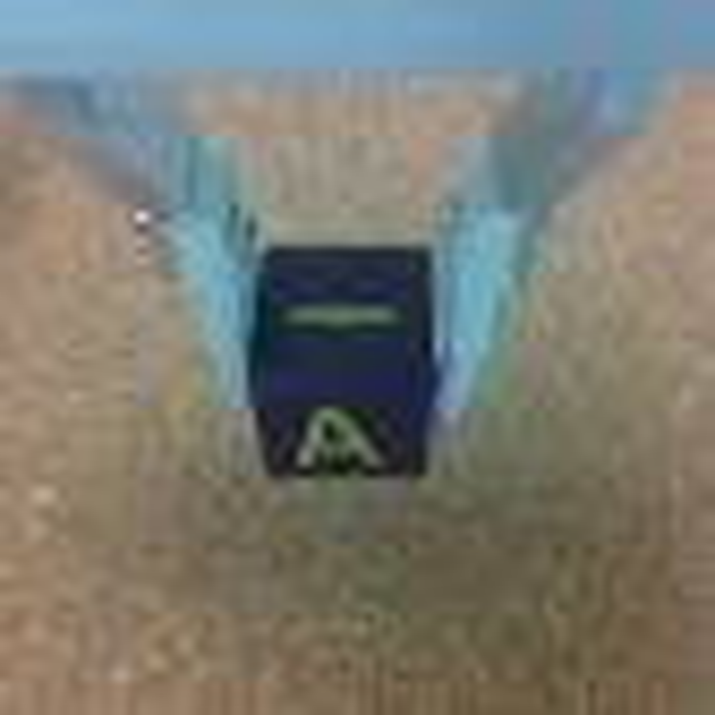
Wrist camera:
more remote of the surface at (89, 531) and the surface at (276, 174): The surface at (276, 174).
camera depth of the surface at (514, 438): 33 centimeters.
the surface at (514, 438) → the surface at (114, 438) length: 14 centimeters.
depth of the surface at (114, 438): 31 centimeters.
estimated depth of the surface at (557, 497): 32 centimeters.
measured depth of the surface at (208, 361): 33 centimeters.
